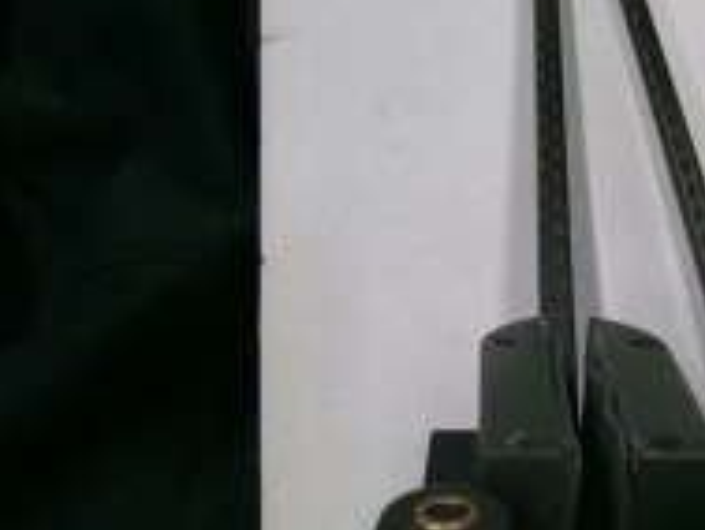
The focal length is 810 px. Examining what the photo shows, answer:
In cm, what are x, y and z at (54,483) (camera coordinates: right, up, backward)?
(-7.0, -5.2, -20.2)

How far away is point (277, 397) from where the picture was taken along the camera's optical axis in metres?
0.130

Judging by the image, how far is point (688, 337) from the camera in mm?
120

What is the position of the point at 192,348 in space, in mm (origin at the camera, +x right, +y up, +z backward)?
(-40, -22, -219)

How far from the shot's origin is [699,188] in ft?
0.429

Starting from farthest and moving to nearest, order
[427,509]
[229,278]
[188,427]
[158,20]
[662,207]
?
1. [158,20]
2. [229,278]
3. [188,427]
4. [662,207]
5. [427,509]

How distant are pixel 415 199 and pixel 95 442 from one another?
11.1 centimetres

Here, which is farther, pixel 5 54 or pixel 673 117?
pixel 5 54

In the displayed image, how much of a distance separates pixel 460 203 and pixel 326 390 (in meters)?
0.040

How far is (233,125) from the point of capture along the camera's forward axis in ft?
0.846

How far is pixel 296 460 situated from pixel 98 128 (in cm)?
17.9

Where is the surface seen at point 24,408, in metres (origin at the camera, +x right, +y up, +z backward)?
(-0.079, -0.036, -0.210)

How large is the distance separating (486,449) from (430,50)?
10.5 cm

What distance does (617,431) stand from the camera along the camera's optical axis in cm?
7.3

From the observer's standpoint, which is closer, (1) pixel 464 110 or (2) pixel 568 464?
(2) pixel 568 464

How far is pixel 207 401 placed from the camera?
212 mm

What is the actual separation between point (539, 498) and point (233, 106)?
0.684ft

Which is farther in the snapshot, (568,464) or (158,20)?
(158,20)

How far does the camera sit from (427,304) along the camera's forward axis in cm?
13.3

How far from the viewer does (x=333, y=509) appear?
0.392 feet

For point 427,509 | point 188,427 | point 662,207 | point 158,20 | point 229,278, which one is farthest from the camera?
point 158,20

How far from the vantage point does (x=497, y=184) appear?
14.1 cm
